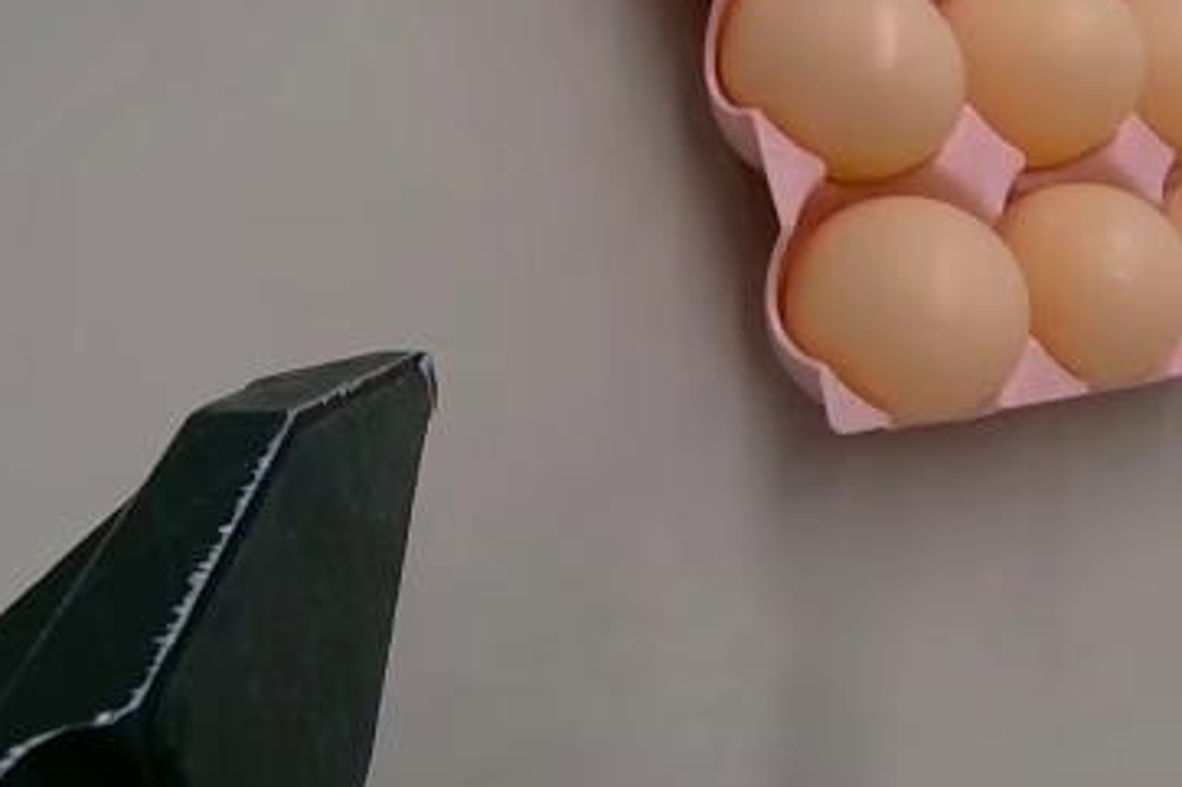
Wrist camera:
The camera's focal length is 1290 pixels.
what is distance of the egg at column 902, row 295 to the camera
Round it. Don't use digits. twenty-one centimetres
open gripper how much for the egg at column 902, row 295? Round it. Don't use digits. four centimetres
